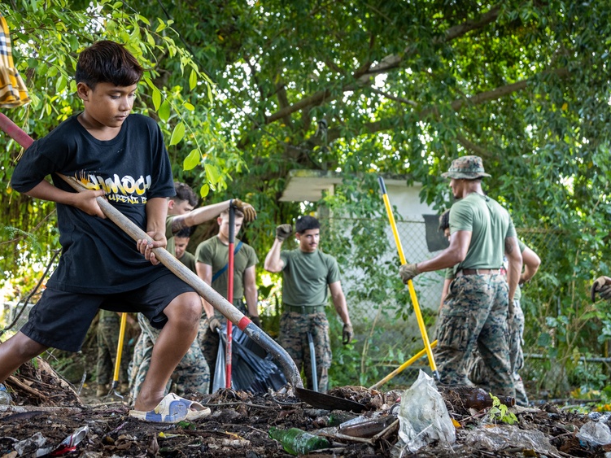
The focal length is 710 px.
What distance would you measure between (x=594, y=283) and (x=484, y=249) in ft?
4.78

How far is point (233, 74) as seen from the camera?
29.7ft

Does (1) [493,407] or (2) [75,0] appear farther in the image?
(2) [75,0]

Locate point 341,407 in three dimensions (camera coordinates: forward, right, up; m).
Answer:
(3.35, 0.17, -0.84)

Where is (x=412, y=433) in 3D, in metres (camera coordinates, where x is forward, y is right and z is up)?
(2.70, 0.41, -0.77)

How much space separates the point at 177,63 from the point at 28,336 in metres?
5.11

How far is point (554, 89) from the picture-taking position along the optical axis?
8.86 metres

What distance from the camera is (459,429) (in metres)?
2.99

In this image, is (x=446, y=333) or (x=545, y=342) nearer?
(x=446, y=333)

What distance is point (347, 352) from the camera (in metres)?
8.45

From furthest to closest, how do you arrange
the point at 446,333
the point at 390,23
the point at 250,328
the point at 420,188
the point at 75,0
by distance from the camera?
the point at 420,188 → the point at 390,23 → the point at 75,0 → the point at 446,333 → the point at 250,328

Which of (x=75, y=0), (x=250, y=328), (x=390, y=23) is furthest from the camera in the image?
(x=390, y=23)

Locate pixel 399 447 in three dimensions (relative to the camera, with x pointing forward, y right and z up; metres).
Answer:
(2.64, 0.35, -0.81)

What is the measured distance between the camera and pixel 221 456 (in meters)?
2.64

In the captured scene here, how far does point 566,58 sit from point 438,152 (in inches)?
75.1

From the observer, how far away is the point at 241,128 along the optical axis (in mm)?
9281

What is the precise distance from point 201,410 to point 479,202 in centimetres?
341

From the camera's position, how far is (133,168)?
322 centimetres

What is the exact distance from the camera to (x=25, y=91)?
6.75ft

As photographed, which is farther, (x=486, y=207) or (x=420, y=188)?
(x=420, y=188)

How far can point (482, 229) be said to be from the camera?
19.0 feet

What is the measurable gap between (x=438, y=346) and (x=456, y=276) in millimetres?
617

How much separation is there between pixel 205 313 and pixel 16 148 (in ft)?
8.85
